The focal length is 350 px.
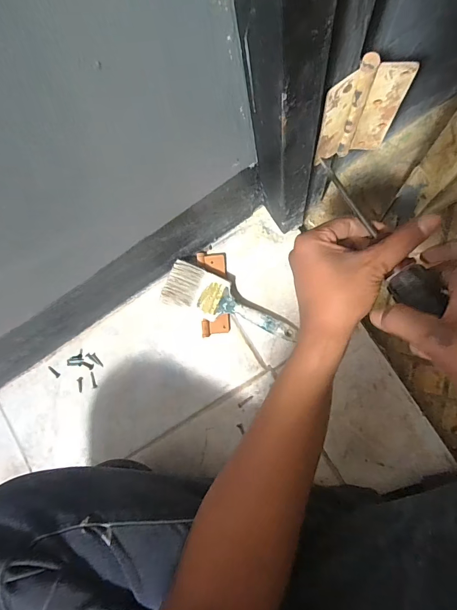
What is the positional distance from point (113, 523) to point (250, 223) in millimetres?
404

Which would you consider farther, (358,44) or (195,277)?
(195,277)

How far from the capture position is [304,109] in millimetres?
243

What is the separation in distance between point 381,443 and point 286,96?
1.433 ft

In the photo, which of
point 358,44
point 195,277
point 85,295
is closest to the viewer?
point 358,44

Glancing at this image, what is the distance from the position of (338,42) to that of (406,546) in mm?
385

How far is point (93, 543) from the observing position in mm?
307

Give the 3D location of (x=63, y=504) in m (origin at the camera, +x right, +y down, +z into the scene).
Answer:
(-0.151, 0.183, 0.318)

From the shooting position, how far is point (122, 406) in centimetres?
53.2

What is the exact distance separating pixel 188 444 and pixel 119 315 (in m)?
0.220

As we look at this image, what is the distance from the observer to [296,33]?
0.581ft

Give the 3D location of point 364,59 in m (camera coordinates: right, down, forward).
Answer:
(0.099, -0.179, 0.254)

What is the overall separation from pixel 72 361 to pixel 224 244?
296mm

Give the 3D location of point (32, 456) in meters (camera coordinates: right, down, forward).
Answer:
(-0.307, 0.237, 0.545)

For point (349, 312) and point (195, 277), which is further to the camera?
point (195, 277)

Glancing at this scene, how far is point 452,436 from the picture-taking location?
47.6cm

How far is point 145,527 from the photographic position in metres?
0.328

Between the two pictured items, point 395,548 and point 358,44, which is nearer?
point 358,44

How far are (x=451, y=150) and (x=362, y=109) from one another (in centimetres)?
8.8

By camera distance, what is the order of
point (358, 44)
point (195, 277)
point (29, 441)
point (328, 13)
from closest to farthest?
point (328, 13) → point (358, 44) → point (195, 277) → point (29, 441)

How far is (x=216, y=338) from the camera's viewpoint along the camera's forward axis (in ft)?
1.672

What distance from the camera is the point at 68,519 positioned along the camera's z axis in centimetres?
31.0

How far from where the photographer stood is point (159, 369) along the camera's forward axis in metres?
0.521
